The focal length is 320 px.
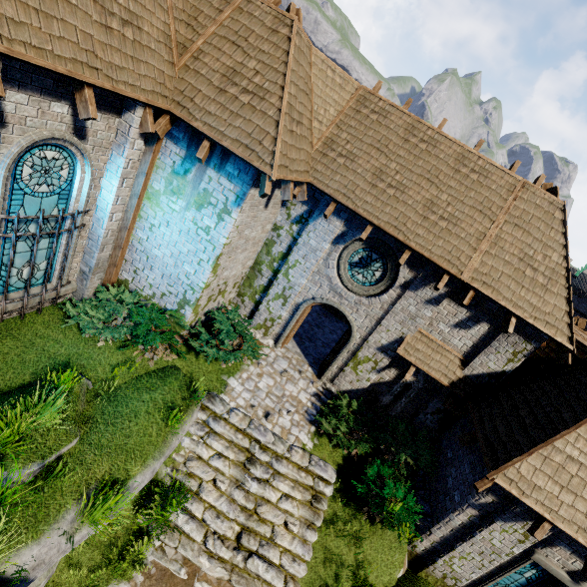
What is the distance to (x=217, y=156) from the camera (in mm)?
7859

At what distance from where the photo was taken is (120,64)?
6076 mm

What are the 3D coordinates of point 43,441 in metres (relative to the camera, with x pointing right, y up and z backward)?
(-4.67, -2.76, -6.02)

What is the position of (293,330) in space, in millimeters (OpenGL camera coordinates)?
(-17, -1387, -12015)

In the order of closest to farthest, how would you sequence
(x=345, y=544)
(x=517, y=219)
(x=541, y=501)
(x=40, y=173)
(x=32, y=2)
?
1. (x=32, y=2)
2. (x=40, y=173)
3. (x=541, y=501)
4. (x=345, y=544)
5. (x=517, y=219)

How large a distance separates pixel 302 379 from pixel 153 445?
5.60m

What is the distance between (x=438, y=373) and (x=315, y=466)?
4.78 meters

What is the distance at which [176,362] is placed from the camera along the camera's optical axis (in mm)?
9615

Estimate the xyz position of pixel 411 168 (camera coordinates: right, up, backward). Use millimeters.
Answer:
(3659, 3886, -9798)

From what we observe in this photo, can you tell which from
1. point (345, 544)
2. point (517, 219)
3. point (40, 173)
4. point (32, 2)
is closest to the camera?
point (32, 2)

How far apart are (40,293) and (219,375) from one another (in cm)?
519

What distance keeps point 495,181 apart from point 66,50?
1090cm

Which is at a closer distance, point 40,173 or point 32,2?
point 32,2

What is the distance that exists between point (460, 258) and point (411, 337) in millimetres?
2937

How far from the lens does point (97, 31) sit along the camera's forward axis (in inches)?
220

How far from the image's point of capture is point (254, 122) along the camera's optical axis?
732 centimetres

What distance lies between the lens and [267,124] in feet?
23.9

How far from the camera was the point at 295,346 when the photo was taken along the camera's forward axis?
13038mm

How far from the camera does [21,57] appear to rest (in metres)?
4.50

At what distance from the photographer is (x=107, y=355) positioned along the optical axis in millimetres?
8465

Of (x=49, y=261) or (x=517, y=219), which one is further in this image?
(x=517, y=219)

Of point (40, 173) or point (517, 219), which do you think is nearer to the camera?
point (40, 173)

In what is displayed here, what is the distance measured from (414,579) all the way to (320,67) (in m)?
15.2
